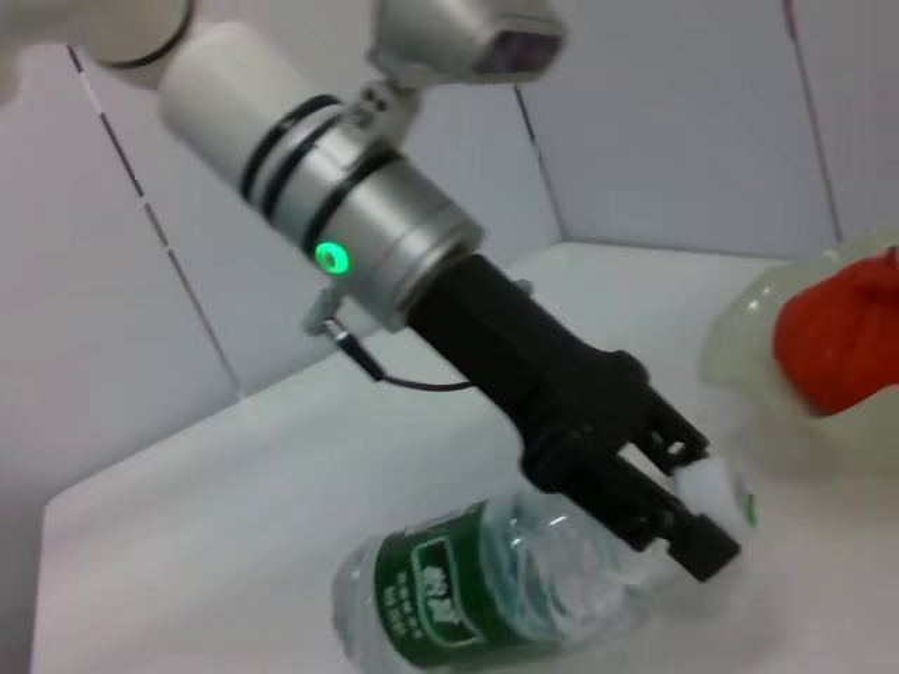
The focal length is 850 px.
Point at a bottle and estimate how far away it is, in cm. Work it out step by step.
Pixel: (520, 569)
Edge pixels: (490, 501), (514, 646)
Size in pixels = sqrt((514 - 490)^2 + (646 - 501)^2) = 147 px
Physical size: about 5.9 cm
Depth = focal length * physical size / size in pixels = 850 * 5.9 / 147 = 34.1 cm
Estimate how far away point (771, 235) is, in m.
0.691
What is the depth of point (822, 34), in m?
0.559
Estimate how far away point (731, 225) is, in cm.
72.8
